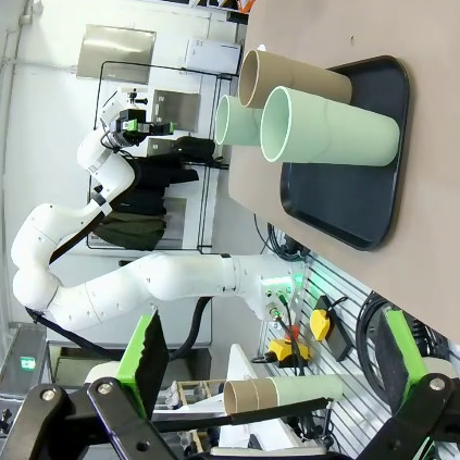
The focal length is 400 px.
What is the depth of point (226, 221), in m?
4.073
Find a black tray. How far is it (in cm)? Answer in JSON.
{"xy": [347, 201], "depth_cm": 57.9}
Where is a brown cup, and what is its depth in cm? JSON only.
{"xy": [264, 71], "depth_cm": 50.8}
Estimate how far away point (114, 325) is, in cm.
400.7
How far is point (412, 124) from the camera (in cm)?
45.2
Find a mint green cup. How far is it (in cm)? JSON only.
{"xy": [306, 127], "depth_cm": 40.9}
